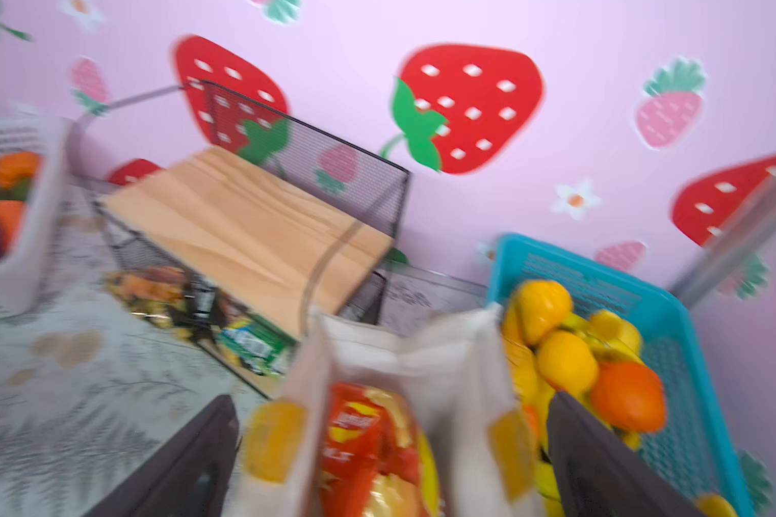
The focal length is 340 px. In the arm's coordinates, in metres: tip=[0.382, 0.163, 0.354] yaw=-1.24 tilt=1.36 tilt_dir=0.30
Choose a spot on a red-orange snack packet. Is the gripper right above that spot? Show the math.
Red-orange snack packet: pixel (379, 476)
Spot straight below the gripper: below the picture
Offset right in the picture ≈ 0.021 m
Offset up in the picture ≈ 0.039 m
Picture right, in the arm's axes = (cos(yaw), sin(yaw)) = (cos(-1.24), sin(-1.24)) = (0.325, -0.946)
Picture up, in the arm's axes = (-sin(yaw), cos(yaw)) = (0.946, 0.325)
Move = offset right × picture right + offset up × picture up = 0.021 × (0.325, -0.946) + 0.039 × (0.946, 0.325) = (0.044, -0.007) m
Target = tip + move = (0.382, 0.163) + (0.044, -0.007) = (0.426, 0.156) m
Distance to move = √(0.044² + (-0.007)²) = 0.045 m
Lined up (within 0.02 m)? 0.045 ≥ 0.02, so no
